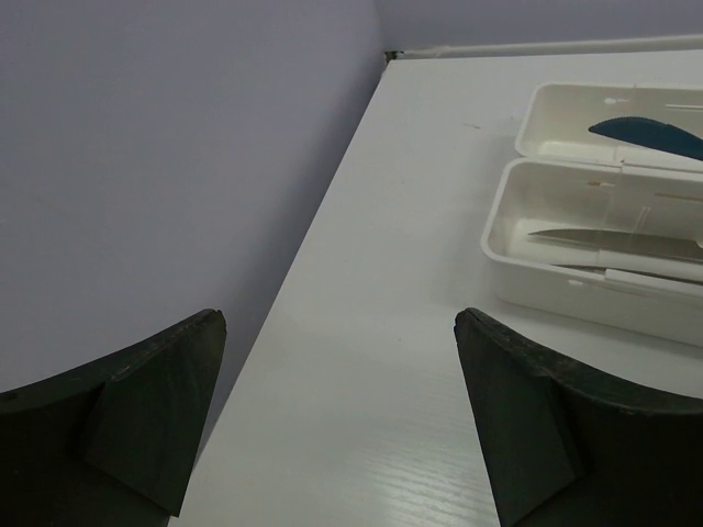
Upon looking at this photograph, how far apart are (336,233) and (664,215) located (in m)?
0.252

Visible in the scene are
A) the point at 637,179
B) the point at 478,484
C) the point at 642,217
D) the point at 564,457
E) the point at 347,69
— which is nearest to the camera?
the point at 564,457

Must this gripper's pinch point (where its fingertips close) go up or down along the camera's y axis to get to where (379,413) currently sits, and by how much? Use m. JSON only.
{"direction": "down", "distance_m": 0.080}

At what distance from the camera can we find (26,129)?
0.205 m

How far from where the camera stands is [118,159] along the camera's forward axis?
0.251 metres

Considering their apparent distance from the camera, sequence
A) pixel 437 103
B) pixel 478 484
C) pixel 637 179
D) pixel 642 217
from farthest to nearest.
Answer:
pixel 437 103, pixel 642 217, pixel 637 179, pixel 478 484

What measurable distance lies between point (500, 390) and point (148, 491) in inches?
3.44

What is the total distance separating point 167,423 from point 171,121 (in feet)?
0.774

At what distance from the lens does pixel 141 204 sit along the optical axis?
271mm

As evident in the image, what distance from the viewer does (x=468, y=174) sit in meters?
0.399

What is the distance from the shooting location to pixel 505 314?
1.017 feet

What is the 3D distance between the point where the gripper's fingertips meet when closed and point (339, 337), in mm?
184

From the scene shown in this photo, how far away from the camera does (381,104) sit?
1.621ft

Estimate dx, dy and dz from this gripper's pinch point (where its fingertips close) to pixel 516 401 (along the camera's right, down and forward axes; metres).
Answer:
(0.043, 0.014, -0.052)

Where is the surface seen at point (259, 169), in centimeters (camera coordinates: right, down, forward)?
(-8.4, -8.9, 38.1)

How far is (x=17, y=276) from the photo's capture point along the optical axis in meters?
0.210

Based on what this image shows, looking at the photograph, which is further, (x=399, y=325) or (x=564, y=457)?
(x=399, y=325)

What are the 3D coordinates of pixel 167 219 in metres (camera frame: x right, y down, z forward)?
(-0.128, -0.035, 0.293)

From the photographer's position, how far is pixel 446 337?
0.310 meters

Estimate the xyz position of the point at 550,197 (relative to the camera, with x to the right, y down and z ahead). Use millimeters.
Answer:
(151, -56, 328)

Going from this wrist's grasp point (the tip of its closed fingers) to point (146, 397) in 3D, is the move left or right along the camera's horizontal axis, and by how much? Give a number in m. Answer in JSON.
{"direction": "left", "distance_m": 0.042}

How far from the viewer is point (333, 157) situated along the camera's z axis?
0.503 m

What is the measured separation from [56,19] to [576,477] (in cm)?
27.9

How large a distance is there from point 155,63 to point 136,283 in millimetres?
139

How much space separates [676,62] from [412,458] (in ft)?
1.510

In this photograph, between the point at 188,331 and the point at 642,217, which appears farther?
the point at 642,217
